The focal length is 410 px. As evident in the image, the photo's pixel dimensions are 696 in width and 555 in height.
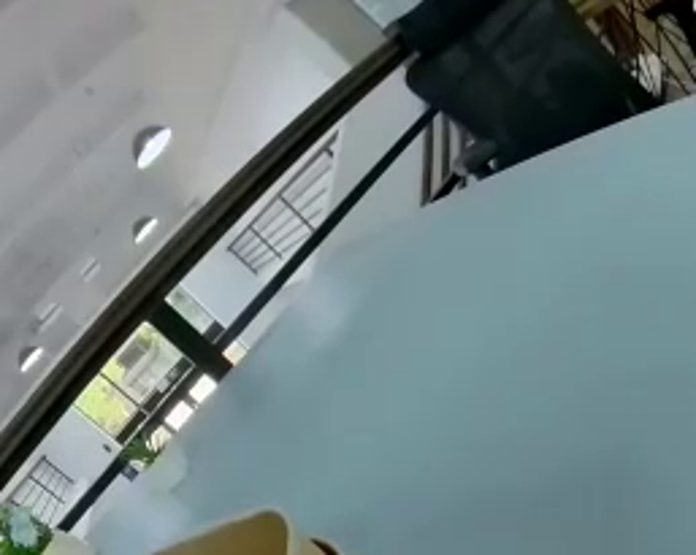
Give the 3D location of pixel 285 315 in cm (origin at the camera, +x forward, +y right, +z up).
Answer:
(76.8, -11.4, -6.9)

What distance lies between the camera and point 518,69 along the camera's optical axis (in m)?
1.13

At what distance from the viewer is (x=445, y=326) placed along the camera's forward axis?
1.114ft

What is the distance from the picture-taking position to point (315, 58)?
429.3 cm

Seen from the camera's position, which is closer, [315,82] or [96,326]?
[96,326]

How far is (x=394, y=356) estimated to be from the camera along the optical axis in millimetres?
355

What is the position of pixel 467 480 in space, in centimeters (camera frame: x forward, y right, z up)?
(19.3, 6.4, -9.6)

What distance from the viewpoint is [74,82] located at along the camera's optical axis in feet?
12.44

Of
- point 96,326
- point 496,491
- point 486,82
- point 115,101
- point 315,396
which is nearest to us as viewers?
point 496,491

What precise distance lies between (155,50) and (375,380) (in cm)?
565.8

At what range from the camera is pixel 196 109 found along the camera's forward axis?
17.357ft

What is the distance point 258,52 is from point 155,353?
15.684 feet

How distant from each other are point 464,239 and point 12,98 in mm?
4511

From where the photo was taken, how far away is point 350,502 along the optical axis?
0.760 feet

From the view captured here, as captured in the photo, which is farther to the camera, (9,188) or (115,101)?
(115,101)

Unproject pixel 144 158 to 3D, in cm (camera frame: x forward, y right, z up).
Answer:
(409.6, -205.1, 137.4)

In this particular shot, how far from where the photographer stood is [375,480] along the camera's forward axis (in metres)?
0.24

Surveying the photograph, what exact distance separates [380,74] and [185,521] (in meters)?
1.22

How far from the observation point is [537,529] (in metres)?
0.15

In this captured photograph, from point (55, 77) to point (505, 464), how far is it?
16.225 feet

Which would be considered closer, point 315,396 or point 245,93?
point 315,396

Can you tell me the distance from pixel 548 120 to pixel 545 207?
86.8cm

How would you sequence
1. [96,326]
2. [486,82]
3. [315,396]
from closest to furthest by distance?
[315,396], [96,326], [486,82]
